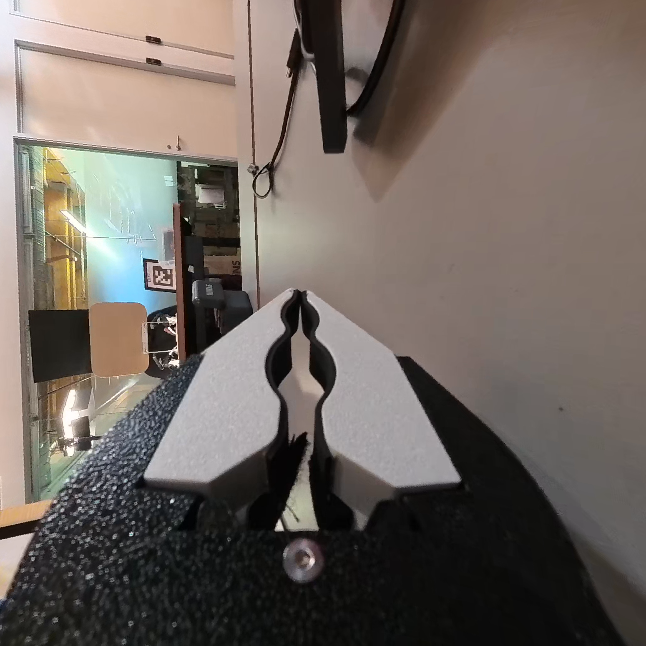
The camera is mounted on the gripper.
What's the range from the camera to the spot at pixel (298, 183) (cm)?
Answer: About 29.0 centimetres from the camera.
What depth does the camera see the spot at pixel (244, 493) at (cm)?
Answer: I'd say 6.8 centimetres.
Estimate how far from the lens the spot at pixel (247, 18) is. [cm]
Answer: 50.0 centimetres, roughly.
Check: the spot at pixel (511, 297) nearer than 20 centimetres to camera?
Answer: Yep.
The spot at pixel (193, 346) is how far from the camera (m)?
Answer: Estimated at 1.688 metres.
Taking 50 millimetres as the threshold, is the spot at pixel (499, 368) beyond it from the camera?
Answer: Yep.
